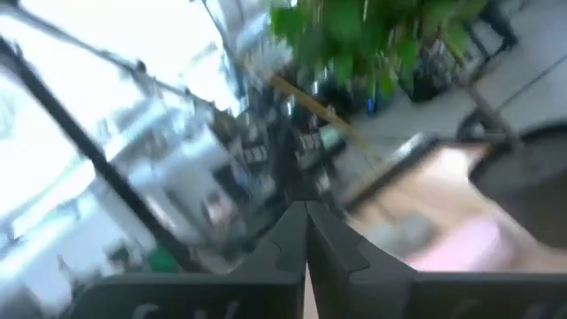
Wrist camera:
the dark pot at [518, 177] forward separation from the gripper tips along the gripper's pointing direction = 18.9 centimetres.
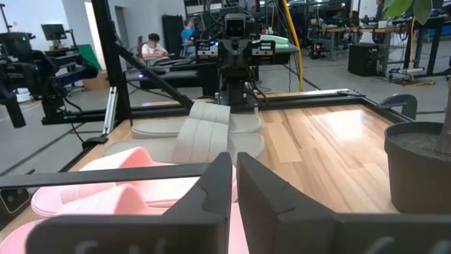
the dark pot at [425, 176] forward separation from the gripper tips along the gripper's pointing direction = 13.5 centimetres.
